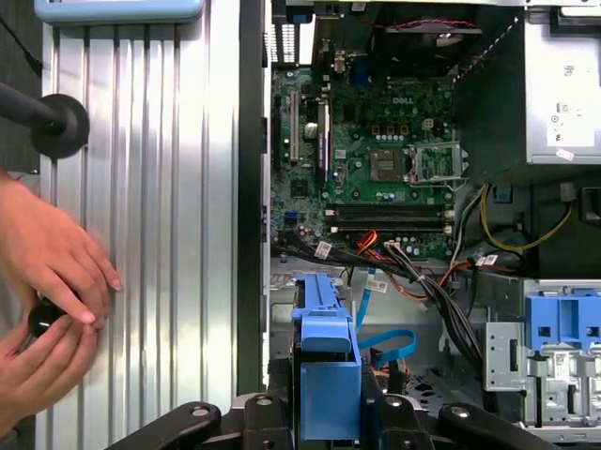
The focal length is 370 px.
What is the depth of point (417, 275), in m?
0.404
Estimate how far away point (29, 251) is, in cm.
41.9
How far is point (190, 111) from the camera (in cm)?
48.9
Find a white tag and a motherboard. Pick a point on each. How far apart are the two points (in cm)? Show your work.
White tag: at (322, 250), depth ≈ 39.6 cm
Motherboard: at (368, 157), depth ≈ 47.3 cm
Gap across the image ≈ 13.1 cm
Depth gap = 47.3 - 39.6 = 7.7 cm
Straight-line distance = sqrt(gap across the image^2 + depth gap^2) = sqrt(13.1^2 + 7.7^2) = 15.2 cm
